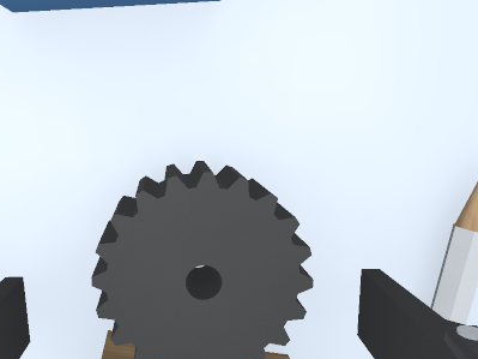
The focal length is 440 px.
In the wrist camera view, aligning the jaws with the gear at (209, 300) takes a move of 0.4 cm to the right and 0.7 cm up.
Relative to the end effector, the pencil at (459, 276) falls on the right.
The spot at pixel (304, 214) lies roughly 4.3 cm from the fingertips.
